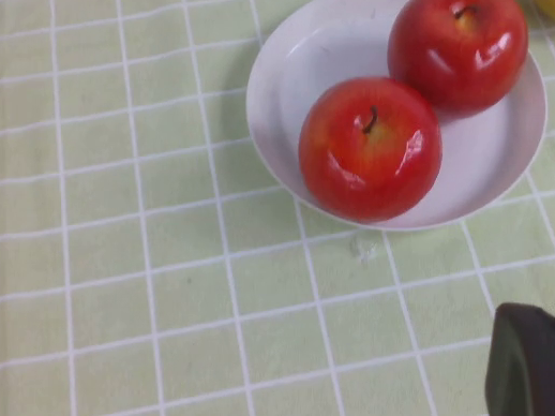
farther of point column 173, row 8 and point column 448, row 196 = point column 173, row 8
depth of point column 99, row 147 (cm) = 44.0
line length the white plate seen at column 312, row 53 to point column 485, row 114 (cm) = 12.5
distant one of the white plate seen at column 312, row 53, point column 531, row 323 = white plate seen at column 312, row 53
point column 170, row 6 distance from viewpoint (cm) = 48.6
